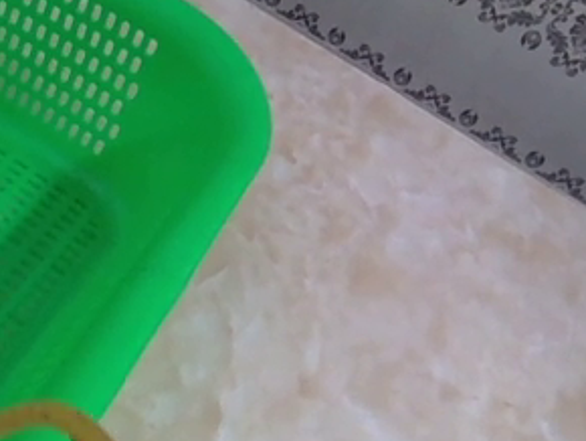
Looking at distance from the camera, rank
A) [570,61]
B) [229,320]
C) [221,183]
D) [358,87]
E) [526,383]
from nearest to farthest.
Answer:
[221,183] < [229,320] < [526,383] < [358,87] < [570,61]

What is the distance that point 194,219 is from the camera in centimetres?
27.2

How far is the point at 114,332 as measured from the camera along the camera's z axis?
0.231 metres

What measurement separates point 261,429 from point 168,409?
0.042m

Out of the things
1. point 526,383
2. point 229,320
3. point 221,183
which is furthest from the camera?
point 526,383

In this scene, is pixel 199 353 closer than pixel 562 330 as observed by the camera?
Yes

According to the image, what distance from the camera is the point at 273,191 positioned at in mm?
438

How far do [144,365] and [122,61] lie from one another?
0.436ft

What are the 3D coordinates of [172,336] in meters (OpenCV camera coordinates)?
(-0.054, 0.052, 0.353)

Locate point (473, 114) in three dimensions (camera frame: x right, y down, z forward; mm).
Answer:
(137, -81, 626)

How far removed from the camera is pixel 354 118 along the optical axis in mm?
511

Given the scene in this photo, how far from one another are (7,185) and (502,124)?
1.305 feet

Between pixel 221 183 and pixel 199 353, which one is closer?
pixel 221 183

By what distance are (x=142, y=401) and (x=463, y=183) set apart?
272 mm

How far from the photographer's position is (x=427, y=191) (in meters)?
0.494

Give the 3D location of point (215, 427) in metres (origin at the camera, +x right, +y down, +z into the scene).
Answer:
(-0.033, 0.087, 0.335)

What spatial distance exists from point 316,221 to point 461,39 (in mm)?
233

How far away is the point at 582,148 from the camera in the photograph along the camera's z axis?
61.3 cm

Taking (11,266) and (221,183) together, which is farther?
(11,266)

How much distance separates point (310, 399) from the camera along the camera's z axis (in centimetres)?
36.4

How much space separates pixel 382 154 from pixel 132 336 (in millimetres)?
295

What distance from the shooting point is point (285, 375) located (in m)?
0.367

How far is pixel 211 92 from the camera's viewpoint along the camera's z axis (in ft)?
1.092
